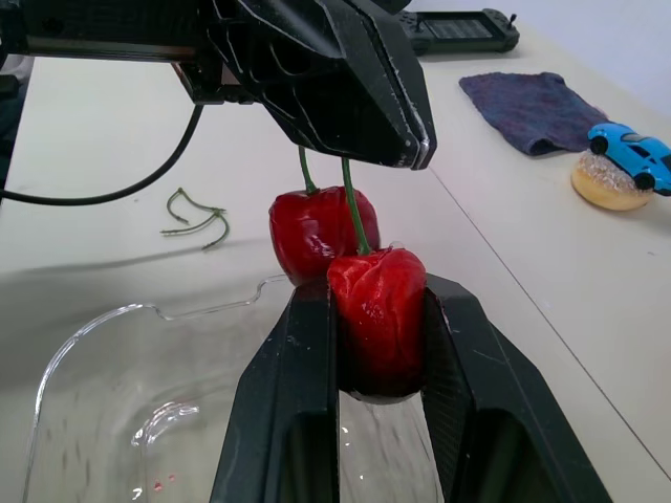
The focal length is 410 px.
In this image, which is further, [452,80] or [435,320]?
[452,80]

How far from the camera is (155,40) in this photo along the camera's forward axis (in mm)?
106

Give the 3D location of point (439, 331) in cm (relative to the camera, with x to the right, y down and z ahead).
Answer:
(1.8, 1.4, 7.2)

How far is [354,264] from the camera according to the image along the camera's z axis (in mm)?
81

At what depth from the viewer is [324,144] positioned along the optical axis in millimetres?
81

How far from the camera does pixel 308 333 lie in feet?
0.228

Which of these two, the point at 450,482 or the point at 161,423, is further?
the point at 161,423

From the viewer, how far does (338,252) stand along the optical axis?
9.7 centimetres

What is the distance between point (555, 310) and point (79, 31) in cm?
33.2

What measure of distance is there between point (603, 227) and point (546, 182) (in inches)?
2.82

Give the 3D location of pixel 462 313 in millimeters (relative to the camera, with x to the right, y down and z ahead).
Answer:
(22, 11, 73)

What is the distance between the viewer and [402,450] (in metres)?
0.232

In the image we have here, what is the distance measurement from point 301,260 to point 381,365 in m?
0.037

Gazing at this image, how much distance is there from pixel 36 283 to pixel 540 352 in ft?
1.196

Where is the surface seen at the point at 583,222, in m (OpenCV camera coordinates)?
(0.234, -0.029, 0.386)

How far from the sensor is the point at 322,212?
0.099 m

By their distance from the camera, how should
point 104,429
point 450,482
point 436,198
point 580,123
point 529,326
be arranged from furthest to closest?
point 580,123 > point 436,198 > point 529,326 > point 104,429 > point 450,482

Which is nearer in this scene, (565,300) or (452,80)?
(565,300)

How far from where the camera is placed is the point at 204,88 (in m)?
0.122

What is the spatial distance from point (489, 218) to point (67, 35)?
349 millimetres

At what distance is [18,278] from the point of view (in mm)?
298

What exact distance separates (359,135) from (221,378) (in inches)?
8.73

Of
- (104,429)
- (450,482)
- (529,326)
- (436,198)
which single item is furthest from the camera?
(436,198)
